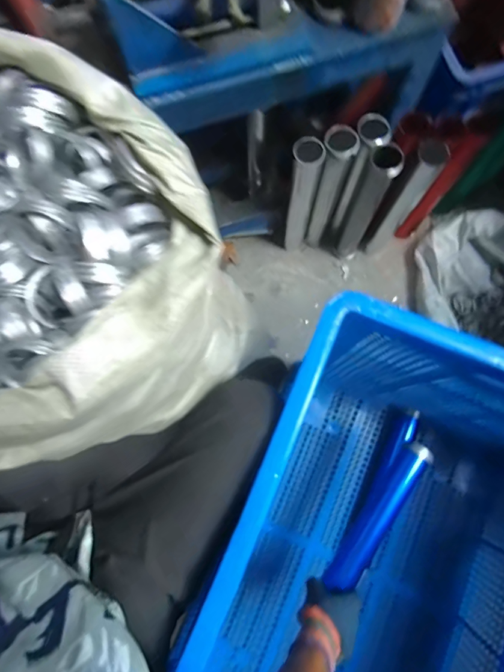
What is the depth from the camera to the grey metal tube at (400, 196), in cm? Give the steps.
Opposite edges: (441, 140), (364, 251)
Actual size across the view ≈ 29.2 cm
Size in the image = √((441 − 364)² + (251 − 140)²) = 135 px
Focal length ≈ 380 px
Distance from the camera = focal length × actual size / size in the image = 380 × 29.2 / 135 = 82.2 cm
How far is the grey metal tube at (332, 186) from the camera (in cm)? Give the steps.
Opposite edges: (341, 125), (318, 246)
Actual size across the view ≈ 26.8 cm
Size in the image = √((341 − 318)² + (246 − 125)²) = 123 px
Distance from the camera = focal length × actual size / size in the image = 380 × 26.8 / 123 = 82.8 cm
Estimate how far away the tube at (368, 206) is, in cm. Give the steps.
Opposite edges: (396, 145), (335, 253)
Actual size across the view ≈ 26.8 cm
Size in the image = √((396 − 335)² + (253 − 145)²) = 124 px
Distance from the camera = focal length × actual size / size in the image = 380 × 26.8 / 124 = 82.1 cm
